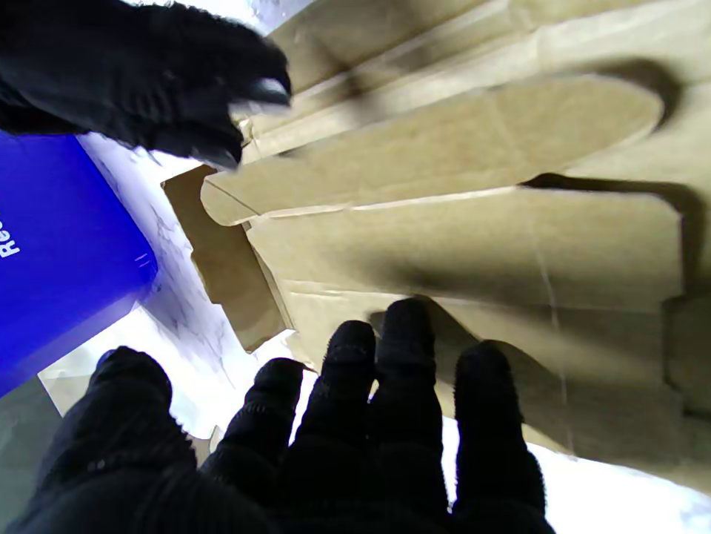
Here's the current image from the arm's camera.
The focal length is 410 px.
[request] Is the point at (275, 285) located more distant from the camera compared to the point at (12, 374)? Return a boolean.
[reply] False
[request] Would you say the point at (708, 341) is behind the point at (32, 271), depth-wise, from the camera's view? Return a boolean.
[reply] False
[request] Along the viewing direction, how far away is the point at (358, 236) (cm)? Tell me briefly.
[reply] It's about 14.3 cm away.
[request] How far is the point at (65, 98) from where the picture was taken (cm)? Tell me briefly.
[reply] The point at (65, 98) sits about 7.5 cm away.
